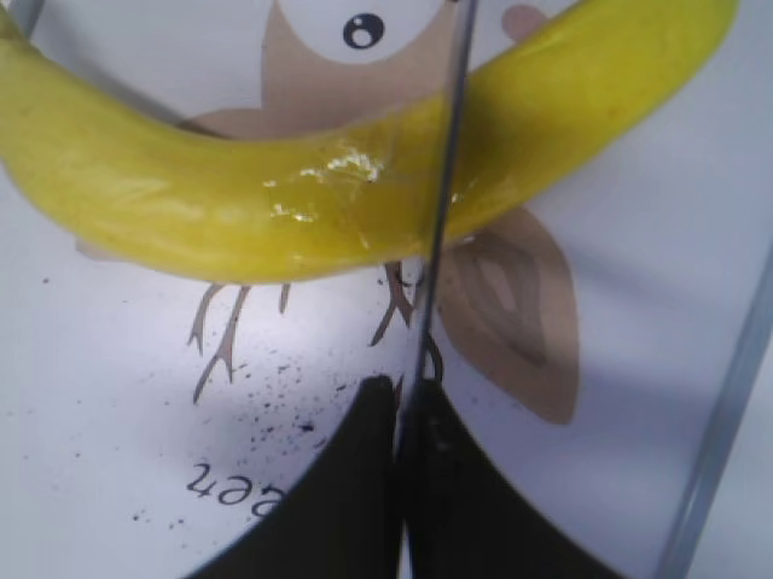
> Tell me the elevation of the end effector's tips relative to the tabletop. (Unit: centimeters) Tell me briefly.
I'd estimate 4.2cm.
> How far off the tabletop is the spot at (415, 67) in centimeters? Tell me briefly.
It's 0.0cm up.
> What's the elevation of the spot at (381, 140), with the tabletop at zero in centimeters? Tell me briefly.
Its height is 3.4cm.
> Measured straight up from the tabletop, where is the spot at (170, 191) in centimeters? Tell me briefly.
Its height is 3.6cm.
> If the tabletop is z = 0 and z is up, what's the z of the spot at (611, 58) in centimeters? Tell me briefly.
It's 3.5cm up.
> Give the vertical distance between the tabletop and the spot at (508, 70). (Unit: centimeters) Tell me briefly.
It's 3.3cm up.
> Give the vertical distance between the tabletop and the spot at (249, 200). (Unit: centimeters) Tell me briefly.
Its height is 3.6cm.
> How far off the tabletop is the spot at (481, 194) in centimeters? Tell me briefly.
Its height is 3.2cm.
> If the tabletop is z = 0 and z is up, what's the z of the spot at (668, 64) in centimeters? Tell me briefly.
Its height is 3.1cm.
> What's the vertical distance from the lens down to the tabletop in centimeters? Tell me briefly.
The camera is at 16.1cm.
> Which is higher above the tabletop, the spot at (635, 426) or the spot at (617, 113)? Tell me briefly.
It's the spot at (617, 113).
